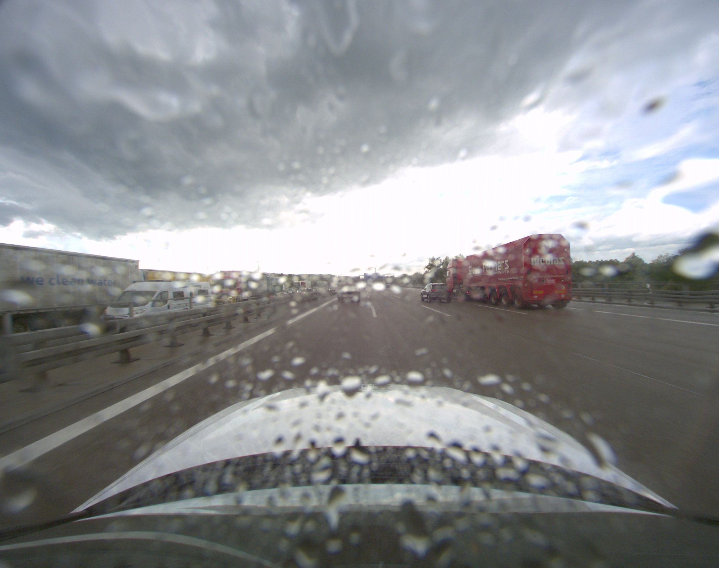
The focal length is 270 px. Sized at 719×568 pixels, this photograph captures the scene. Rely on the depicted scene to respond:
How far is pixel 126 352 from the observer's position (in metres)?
5.15

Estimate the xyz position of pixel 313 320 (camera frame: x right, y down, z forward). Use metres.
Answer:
(-2.12, 1.58, 11.27)

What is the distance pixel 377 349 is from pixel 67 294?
16.2 metres

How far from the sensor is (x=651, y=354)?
5.33 meters

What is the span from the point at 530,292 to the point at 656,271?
27.2 m

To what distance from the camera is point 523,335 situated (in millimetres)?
7486

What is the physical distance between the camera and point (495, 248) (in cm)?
1815

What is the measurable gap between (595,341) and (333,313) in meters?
10.4

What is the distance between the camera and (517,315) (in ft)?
38.0

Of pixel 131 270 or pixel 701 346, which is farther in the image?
pixel 131 270

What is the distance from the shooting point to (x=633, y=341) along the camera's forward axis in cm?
654

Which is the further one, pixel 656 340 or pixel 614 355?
pixel 656 340

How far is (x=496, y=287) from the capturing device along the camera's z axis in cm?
1730

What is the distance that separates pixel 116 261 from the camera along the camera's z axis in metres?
15.6

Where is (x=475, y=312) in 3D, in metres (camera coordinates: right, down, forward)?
(5.53, 1.47, 13.43)

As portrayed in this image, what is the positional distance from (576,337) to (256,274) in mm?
34022

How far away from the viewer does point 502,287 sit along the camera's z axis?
16659 millimetres

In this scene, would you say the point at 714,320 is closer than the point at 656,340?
No

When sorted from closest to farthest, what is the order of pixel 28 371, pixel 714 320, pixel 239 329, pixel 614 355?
pixel 28 371 → pixel 614 355 → pixel 239 329 → pixel 714 320

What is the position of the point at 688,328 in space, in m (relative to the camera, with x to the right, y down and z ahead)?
(9.74, 1.36, 8.10)

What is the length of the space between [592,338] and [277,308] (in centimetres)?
1426

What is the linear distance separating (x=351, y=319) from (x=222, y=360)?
252 inches

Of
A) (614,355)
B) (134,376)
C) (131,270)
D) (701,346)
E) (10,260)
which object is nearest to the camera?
(134,376)
